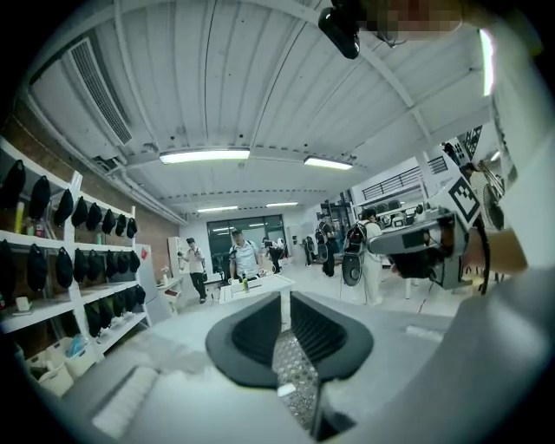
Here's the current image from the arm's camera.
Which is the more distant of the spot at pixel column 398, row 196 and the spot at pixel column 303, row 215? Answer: spot at pixel column 303, row 215
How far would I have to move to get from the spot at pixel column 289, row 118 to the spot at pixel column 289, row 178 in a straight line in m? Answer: 1.88
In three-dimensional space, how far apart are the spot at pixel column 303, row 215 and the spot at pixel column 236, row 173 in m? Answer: 3.05
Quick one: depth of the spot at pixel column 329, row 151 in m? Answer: 2.40
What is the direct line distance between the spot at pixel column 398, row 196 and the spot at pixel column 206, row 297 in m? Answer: 5.70
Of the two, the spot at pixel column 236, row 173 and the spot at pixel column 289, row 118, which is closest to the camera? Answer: spot at pixel column 289, row 118
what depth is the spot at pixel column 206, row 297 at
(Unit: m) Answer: 3.01
